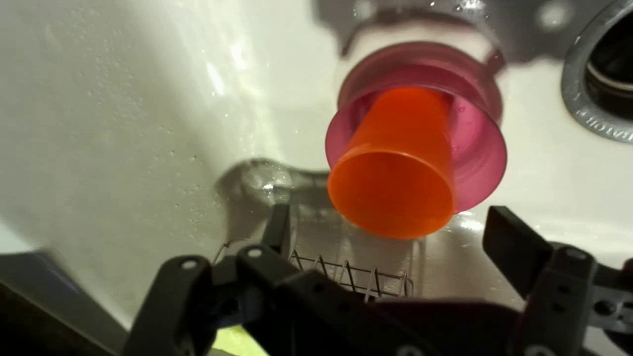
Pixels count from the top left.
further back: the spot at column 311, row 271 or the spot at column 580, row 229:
the spot at column 580, row 229
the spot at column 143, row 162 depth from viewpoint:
27.8 centimetres
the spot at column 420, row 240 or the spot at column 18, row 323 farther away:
the spot at column 420, row 240
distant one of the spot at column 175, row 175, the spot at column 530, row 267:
the spot at column 175, row 175
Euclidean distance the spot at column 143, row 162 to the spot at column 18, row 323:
12.9 centimetres
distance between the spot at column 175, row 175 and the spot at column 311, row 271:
24.4 centimetres
